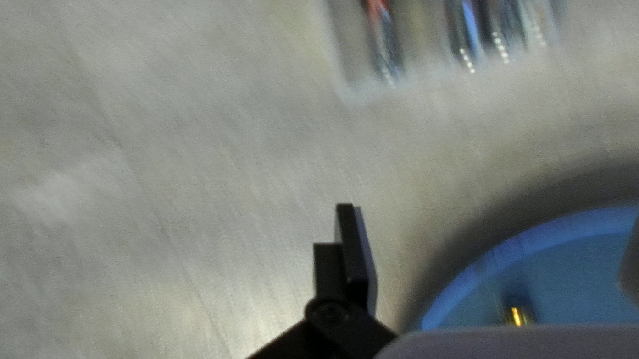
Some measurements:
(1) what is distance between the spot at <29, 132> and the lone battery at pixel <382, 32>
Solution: Roughly 18.9 centimetres
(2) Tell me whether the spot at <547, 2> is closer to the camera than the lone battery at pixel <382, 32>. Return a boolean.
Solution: True
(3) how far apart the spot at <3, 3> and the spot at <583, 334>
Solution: Roughly 27.5 centimetres
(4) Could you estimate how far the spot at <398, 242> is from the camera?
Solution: Roughly 25.8 centimetres
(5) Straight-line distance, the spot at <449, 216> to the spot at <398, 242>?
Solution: Roughly 3.0 centimetres
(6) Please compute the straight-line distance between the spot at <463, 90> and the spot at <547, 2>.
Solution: Roughly 5.2 centimetres
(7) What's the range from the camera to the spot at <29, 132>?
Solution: Roughly 25.0 centimetres
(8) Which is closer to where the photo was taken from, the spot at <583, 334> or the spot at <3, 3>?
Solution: The spot at <583, 334>
